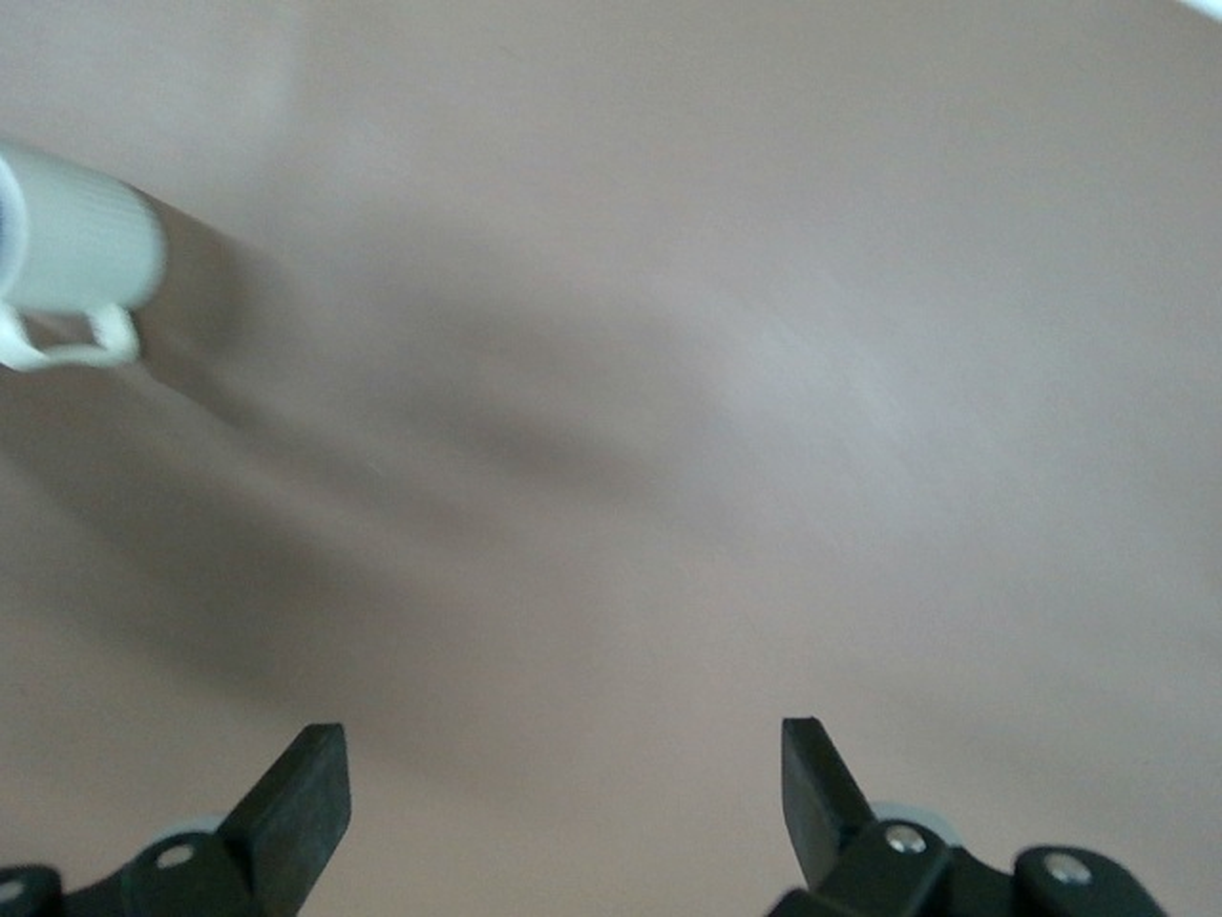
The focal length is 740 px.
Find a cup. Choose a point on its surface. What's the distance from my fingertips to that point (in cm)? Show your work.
Where the fingertips would meet: at (567, 730), depth ≈ 16.4 cm
Cup: at (67, 249), depth ≈ 35.6 cm
Forward = object depth − fingertip depth = 35.6 − 16.4 = 19.2 cm
Right of the fingertips ≈ -25.6 cm
Down from the fingertips ≈ -16.3 cm
Total distance = √(forward² + right² + down²) = √(19.2² + (-25.6)² + (-16.3)²) = 35.9 cm
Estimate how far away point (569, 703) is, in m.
0.440
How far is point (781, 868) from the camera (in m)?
0.446
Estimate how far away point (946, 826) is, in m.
0.432
